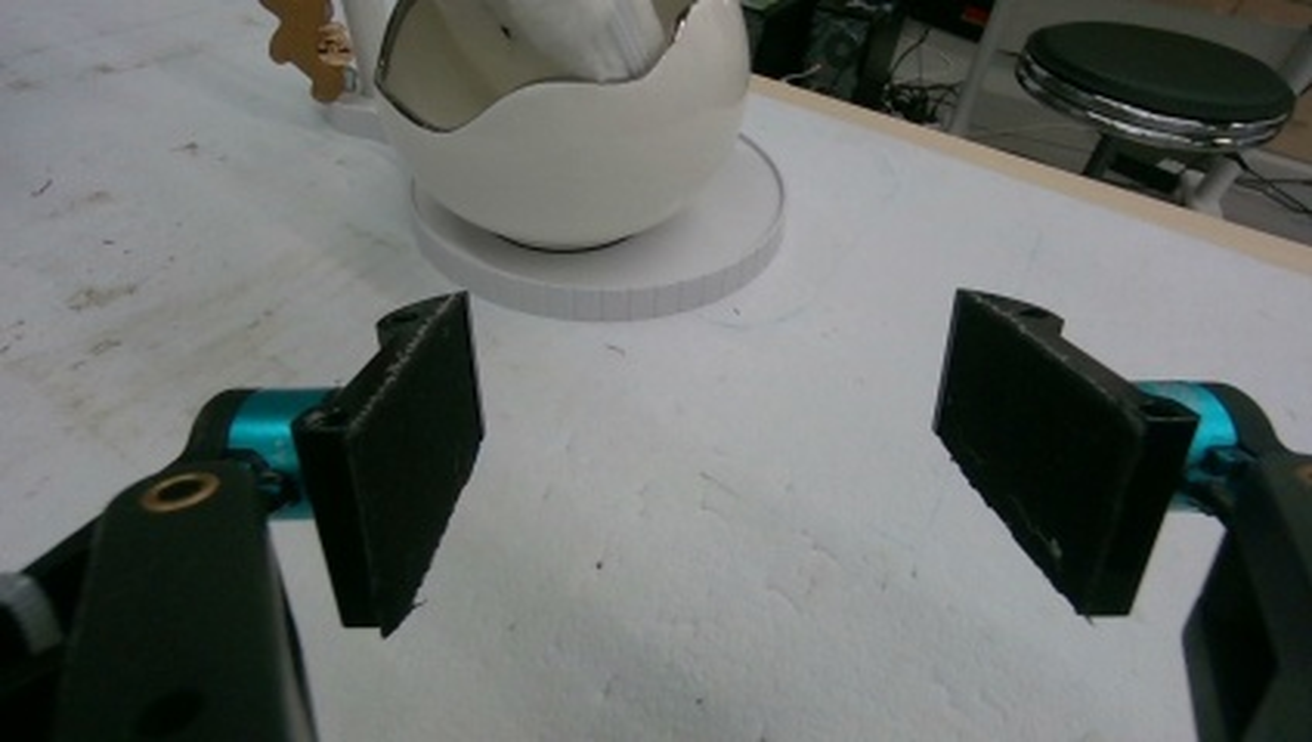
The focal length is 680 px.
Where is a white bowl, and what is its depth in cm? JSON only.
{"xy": [561, 162], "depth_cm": 20.6}
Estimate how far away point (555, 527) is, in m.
0.190
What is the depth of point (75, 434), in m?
0.202
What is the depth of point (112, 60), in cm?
39.0
